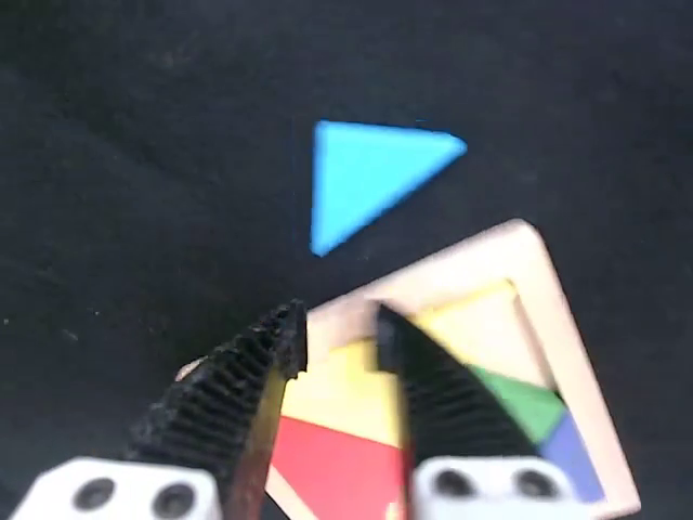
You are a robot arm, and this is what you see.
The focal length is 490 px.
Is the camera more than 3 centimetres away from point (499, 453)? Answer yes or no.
Yes
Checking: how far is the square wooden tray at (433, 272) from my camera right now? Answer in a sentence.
It's 15.0 centimetres away.
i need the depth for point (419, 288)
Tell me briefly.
Roughly 15.2 centimetres from the viewpoint.
